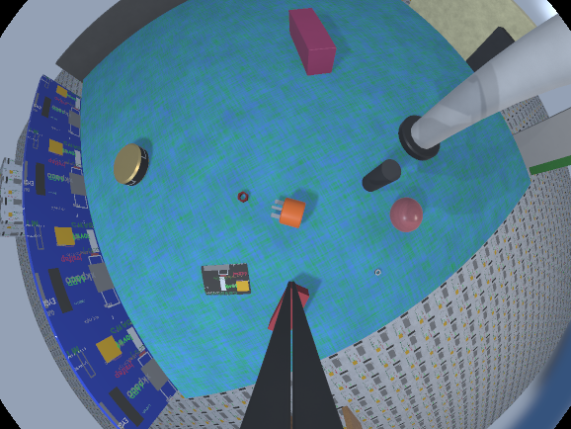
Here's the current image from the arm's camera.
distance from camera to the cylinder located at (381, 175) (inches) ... 10.1
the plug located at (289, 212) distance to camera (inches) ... 11.8
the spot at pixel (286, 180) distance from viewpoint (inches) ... 13.6
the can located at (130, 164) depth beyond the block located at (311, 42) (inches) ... 1.8
